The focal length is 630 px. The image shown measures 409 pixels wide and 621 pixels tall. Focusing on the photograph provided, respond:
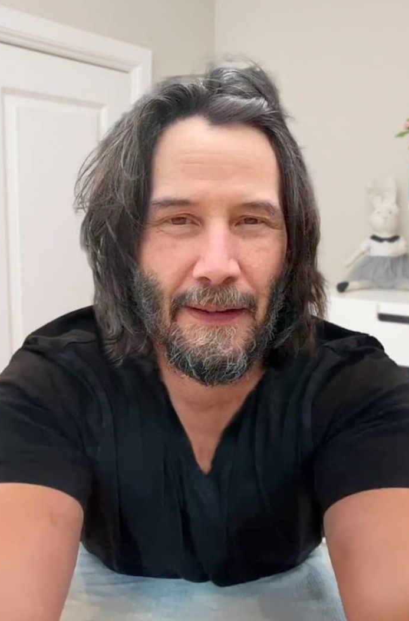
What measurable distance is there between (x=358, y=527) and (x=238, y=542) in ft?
0.64

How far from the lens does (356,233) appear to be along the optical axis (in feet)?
6.79

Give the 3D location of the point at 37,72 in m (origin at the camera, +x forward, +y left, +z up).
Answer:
(1.64, 0.44, 0.63)

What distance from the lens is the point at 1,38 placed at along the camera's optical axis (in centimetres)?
152

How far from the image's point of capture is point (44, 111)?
169 cm

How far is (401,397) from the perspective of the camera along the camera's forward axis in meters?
0.73

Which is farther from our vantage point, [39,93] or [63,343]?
[39,93]

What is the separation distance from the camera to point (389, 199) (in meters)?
1.88

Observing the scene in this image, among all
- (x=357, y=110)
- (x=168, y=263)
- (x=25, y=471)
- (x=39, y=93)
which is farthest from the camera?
(x=357, y=110)

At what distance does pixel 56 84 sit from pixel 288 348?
1.20 metres

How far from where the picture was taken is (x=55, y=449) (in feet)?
2.24

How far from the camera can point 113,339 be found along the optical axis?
861mm

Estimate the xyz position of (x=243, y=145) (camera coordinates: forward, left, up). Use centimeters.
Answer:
(77, -5, 20)

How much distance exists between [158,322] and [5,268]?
95cm

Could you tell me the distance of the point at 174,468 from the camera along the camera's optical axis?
0.77m

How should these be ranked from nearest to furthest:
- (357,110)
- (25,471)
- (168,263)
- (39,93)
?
(25,471) < (168,263) < (39,93) < (357,110)

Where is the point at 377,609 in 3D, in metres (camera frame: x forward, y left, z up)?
(0.58, -0.16, -0.28)

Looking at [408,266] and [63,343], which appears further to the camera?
[408,266]

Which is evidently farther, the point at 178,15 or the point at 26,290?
the point at 178,15

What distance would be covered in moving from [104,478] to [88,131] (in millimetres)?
1331

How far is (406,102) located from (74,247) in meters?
1.10

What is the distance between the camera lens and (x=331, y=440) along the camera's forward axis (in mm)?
733

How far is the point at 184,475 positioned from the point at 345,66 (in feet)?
5.44
